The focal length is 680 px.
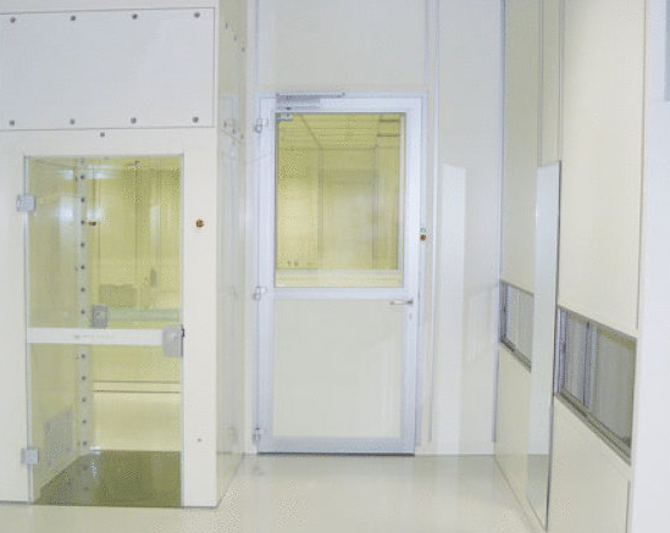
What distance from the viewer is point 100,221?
4062 millimetres

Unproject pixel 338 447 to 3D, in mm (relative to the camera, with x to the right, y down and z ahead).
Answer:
(25, 1238, 4640)

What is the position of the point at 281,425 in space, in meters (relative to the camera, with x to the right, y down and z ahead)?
(-0.37, 1.09, 4.65)

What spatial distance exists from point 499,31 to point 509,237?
4.63 ft

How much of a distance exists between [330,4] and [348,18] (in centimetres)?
16

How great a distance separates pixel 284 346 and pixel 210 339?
101cm

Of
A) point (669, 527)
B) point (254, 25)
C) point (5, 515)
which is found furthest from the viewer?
point (254, 25)

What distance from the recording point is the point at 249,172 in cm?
460

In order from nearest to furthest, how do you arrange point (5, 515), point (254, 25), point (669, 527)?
point (669, 527) → point (5, 515) → point (254, 25)

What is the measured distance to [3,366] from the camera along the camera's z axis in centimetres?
378

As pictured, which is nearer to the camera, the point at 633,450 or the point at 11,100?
the point at 633,450

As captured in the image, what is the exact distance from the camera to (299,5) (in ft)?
15.0

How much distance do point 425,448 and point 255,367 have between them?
1.29m

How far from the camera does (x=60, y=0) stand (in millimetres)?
3687

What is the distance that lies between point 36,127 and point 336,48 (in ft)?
6.45

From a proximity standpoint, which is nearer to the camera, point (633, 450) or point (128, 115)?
point (633, 450)

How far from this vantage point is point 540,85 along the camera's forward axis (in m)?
3.48

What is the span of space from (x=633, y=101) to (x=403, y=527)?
2401 millimetres

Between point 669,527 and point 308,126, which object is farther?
point 308,126

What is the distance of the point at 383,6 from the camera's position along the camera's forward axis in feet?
14.9

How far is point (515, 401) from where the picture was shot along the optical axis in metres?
3.95

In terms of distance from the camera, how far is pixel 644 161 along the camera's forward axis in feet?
6.85

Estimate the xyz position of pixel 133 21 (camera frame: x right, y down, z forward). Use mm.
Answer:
(-1071, -1305, 3656)
